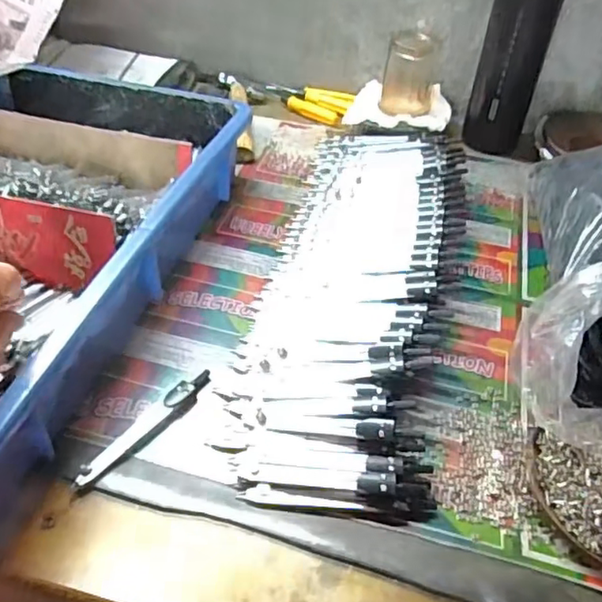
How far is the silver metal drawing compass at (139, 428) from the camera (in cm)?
38.1
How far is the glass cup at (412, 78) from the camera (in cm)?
67.7
